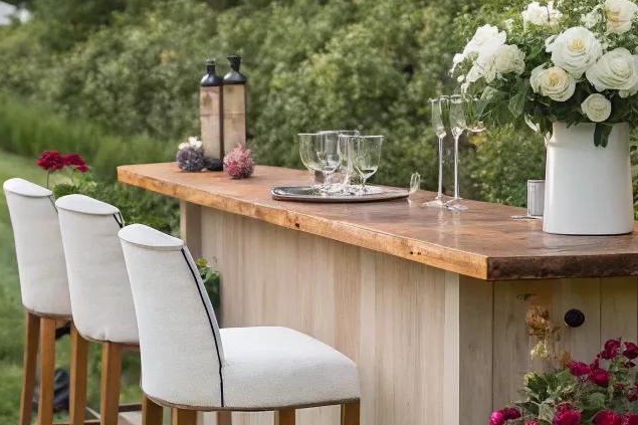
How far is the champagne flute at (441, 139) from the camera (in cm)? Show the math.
Opposite edges: (438, 97), (439, 207)
Physical size ≈ 29.2 cm
Size in pixels = sqrt((439 - 438)^2 + (207 - 97)^2) = 110 px
Focal length ≈ 1620 px
Distance = focal length * physical size / size in pixels = 1620 * 29.2 / 110 = 430.0 cm
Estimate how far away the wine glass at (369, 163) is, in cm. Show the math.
Opposite edges: (368, 135), (365, 185)
Physical size ≈ 14.4 cm
Size in pixels = sqrt((368 - 365)^2 + (185 - 135)^2) = 50 px
Distance = focal length * physical size / size in pixels = 1620 * 14.4 / 50 = 466.6 cm
